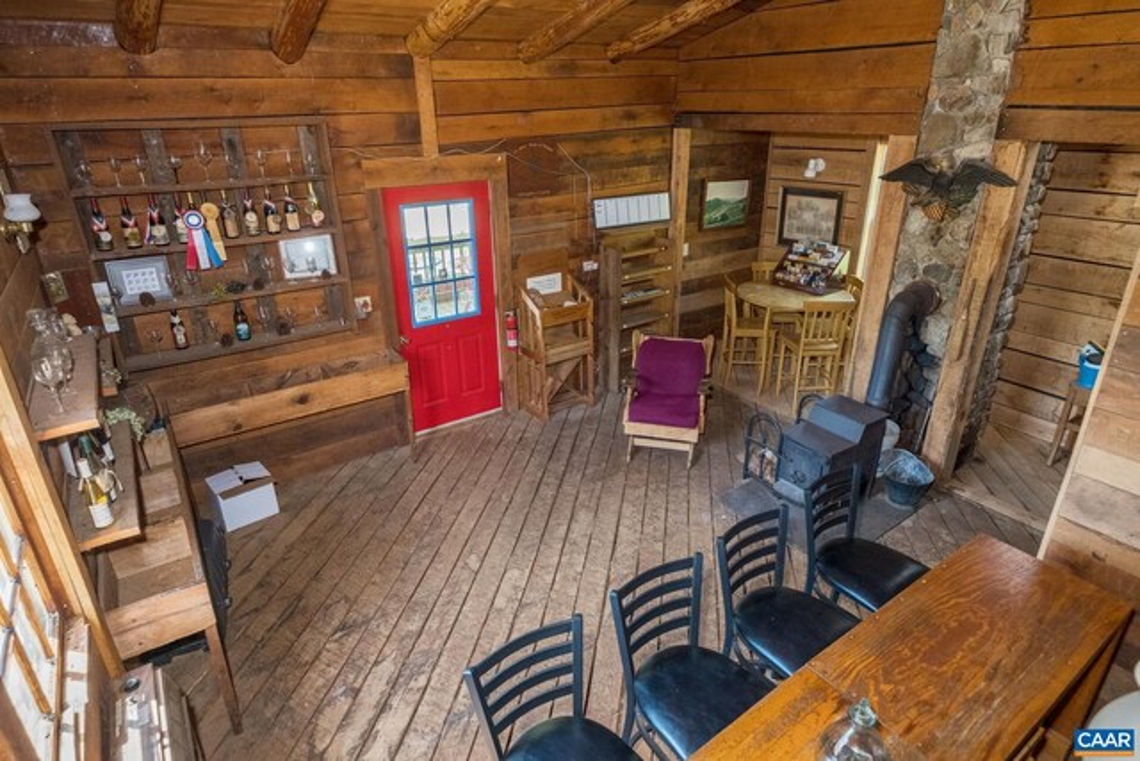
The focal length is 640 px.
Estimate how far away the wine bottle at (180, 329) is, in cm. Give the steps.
Edge pixels: (174, 310), (183, 349)
Physical size ≈ 23.7 cm
Apparent size = √((183 - 174)² + (349 - 310)²) = 40 px
Depth = focal length · physical size / apparent size = 640 · 23.7 / 40 = 379.2 cm
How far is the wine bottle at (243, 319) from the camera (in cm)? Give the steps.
Edge pixels: (238, 301), (244, 341)
Physical size ≈ 24.9 cm
Apparent size = √((244 - 238)² + (341 - 301)²) = 40 px
Depth = focal length · physical size / apparent size = 640 · 24.9 / 40 = 398.4 cm
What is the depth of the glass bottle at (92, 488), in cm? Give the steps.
Edge pixels: (80, 457), (108, 526)
Physical size ≈ 25.4 cm
Apparent size = √((108 - 80)² + (526 - 457)²) = 74 px
Depth = focal length · physical size / apparent size = 640 · 25.4 / 74 = 219.7 cm
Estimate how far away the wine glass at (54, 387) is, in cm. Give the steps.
Edge pixels: (33, 364), (65, 409)
Physical size ≈ 17.5 cm
Apparent size = √((65 - 33)² + (409 - 364)²) = 55 px
Depth = focal length · physical size / apparent size = 640 · 17.5 / 55 = 203.6 cm
